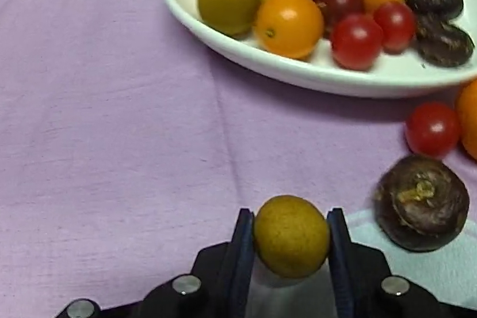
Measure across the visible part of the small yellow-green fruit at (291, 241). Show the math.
Actual size ≈ 2.8 cm
Edge pixels: (291, 195), (291, 279)
Size in the image = 279 - 195 = 84 px
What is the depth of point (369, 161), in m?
0.169
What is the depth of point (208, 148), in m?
0.162
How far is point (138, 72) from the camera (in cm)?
18.9
